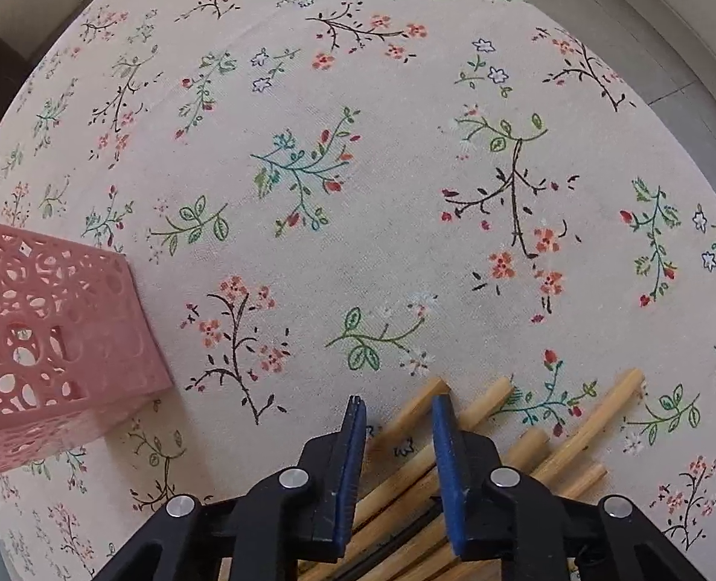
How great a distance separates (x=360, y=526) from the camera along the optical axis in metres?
0.121

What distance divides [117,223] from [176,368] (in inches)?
3.14

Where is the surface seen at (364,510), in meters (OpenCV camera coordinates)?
(0.000, 0.080, 0.120)

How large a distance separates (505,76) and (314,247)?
10.8cm

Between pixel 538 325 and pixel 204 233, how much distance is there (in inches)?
5.31

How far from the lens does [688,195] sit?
4.43 inches

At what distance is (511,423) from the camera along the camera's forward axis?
0.390 feet

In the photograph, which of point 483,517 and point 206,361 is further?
point 206,361

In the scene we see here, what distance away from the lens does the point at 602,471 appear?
0.345 feet

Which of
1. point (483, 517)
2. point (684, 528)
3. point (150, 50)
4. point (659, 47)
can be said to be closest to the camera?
point (483, 517)

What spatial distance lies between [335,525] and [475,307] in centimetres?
8.7

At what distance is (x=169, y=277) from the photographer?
5.76 inches

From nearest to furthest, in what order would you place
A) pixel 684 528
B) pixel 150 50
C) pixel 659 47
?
pixel 684 528 → pixel 150 50 → pixel 659 47

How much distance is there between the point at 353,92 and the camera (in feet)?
0.462

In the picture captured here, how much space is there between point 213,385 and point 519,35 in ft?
0.671

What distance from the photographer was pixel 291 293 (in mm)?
136

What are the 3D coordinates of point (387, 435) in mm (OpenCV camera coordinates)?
(10, 51, 125)

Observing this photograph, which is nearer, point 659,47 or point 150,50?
point 150,50

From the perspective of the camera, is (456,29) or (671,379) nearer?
(671,379)

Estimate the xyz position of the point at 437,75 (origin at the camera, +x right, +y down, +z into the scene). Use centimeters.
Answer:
(3.1, -9.2, 13.6)

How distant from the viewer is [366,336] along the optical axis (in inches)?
5.12

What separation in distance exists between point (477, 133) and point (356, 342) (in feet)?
0.303

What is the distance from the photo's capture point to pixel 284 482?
0.244 feet
